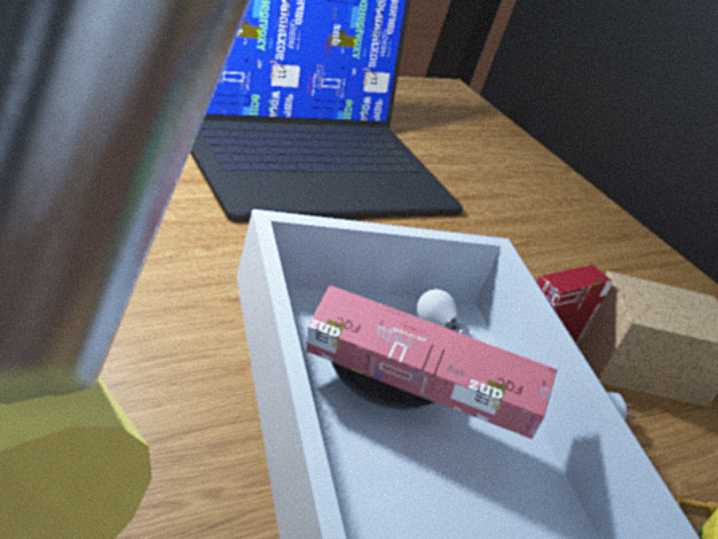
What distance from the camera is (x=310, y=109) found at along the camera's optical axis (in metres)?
1.032

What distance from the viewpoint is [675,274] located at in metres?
1.007

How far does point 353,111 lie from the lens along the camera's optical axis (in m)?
1.065

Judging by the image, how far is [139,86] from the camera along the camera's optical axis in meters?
0.240

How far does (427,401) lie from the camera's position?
64.5 cm

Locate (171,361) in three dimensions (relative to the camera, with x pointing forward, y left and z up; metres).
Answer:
(0.639, 0.149, -0.073)

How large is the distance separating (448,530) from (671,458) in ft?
0.835

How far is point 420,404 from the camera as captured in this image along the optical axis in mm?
640

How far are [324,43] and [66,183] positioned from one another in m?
0.802

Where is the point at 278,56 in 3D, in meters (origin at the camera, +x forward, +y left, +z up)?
(0.982, 0.099, 0.263)

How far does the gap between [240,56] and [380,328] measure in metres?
0.475

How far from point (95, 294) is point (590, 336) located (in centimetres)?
62.4

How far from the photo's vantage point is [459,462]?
635mm

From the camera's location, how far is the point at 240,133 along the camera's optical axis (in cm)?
96.3

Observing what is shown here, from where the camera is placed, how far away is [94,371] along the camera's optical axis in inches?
12.16

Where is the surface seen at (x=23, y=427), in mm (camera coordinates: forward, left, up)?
(279, 117, -55)
